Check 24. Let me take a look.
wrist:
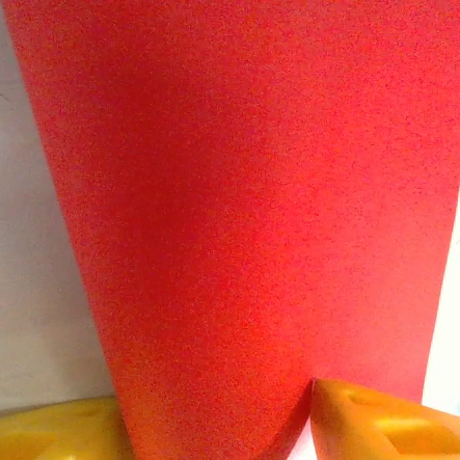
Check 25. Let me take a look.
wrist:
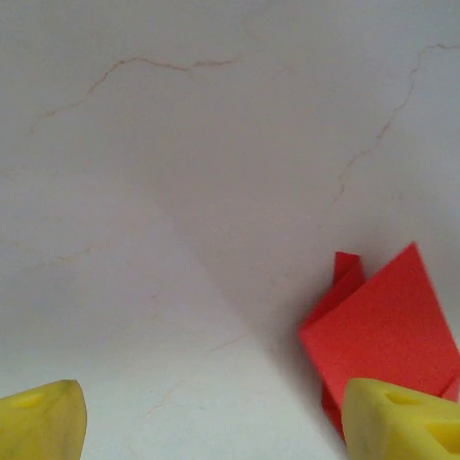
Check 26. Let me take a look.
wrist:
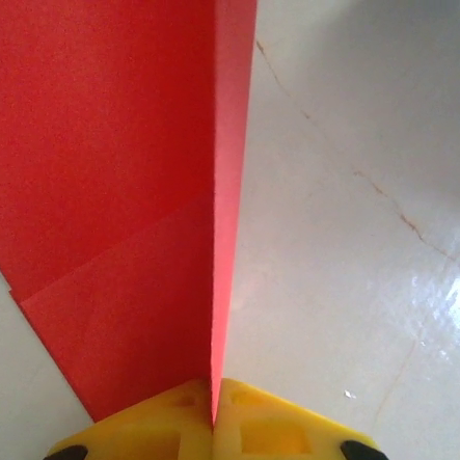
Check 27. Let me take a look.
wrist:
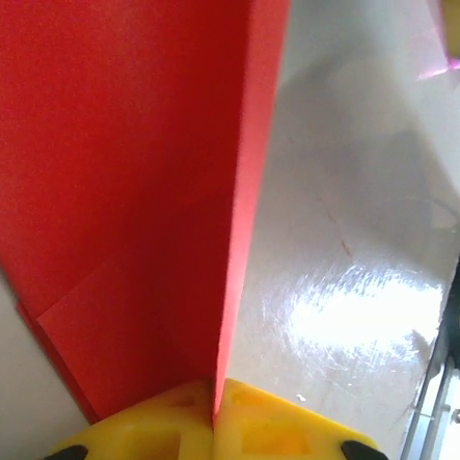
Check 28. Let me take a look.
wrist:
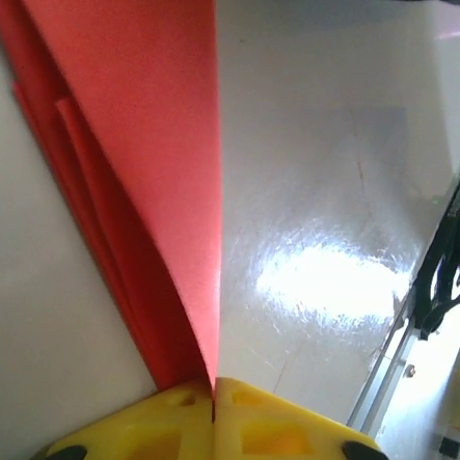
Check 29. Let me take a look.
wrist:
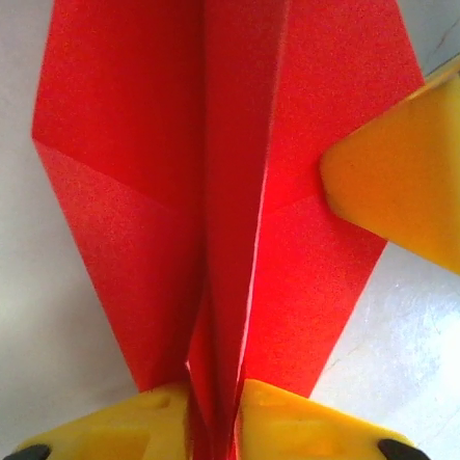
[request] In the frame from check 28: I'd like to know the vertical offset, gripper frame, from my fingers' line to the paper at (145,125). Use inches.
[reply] up: 2.4 inches
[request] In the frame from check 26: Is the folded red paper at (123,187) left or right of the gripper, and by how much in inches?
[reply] left: 0.8 inches
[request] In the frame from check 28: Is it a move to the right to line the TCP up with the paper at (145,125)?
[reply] no
